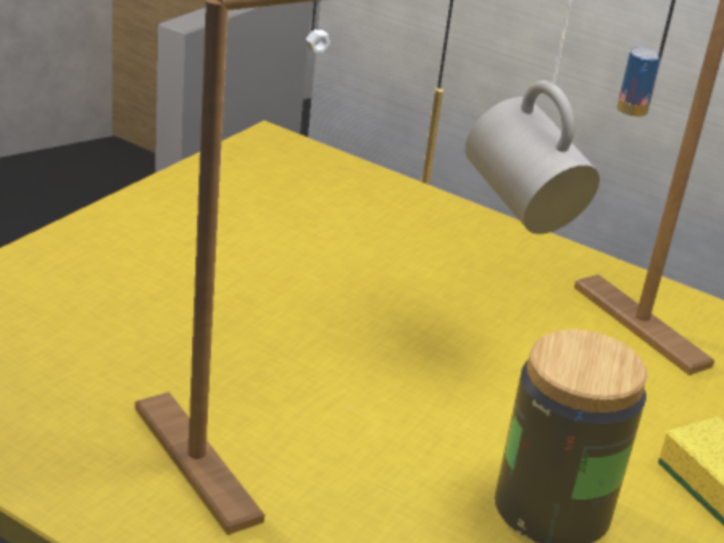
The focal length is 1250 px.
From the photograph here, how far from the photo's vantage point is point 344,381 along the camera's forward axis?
1.064 meters

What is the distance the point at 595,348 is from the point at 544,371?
0.053 m

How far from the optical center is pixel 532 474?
88.6cm

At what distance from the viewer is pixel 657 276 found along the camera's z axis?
45.22 inches

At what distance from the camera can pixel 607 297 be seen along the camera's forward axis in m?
1.204

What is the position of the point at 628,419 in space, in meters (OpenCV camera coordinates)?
(0.182, 0.102, 0.856)

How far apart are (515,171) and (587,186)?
0.199ft

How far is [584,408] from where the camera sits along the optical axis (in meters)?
0.847

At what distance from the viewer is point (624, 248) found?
142.0 centimetres

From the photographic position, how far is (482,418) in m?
1.040

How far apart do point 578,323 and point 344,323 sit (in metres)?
0.224

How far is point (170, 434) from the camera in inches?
37.84

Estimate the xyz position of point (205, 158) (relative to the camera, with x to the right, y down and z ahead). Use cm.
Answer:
(-10.1, -7.3, 81.0)

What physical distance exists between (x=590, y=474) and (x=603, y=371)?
7.3 centimetres

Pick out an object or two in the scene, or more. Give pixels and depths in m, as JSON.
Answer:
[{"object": "jar", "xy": [570, 437], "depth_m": 0.857}, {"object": "mug", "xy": [534, 160], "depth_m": 0.958}]
